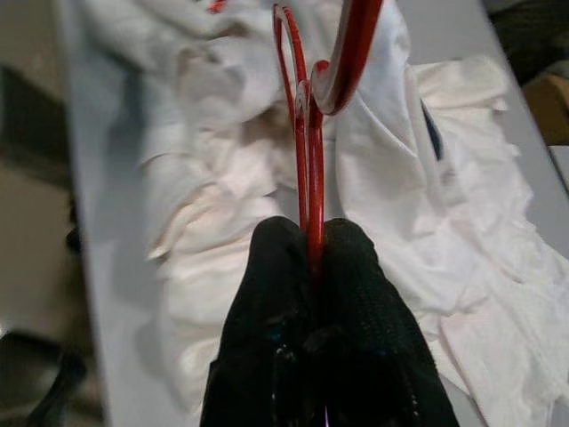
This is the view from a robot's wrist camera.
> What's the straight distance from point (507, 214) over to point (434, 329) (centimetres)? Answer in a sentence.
Point (434, 329) lies at a distance from point (507, 214) of about 19.9 centimetres.
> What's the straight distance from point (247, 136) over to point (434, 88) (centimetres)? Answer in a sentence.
Point (434, 88) lies at a distance from point (247, 136) of about 26.7 centimetres.
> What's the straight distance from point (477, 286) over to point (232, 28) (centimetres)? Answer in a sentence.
Point (232, 28) lies at a distance from point (477, 286) of about 33.6 centimetres.
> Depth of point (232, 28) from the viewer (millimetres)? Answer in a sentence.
The depth of point (232, 28) is 279 millimetres.
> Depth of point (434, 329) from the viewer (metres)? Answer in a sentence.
Along the camera's viewing axis, point (434, 329) is 0.327 metres out.
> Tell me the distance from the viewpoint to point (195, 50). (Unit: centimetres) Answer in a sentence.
Measured from the camera, point (195, 50) is 26.1 centimetres away.
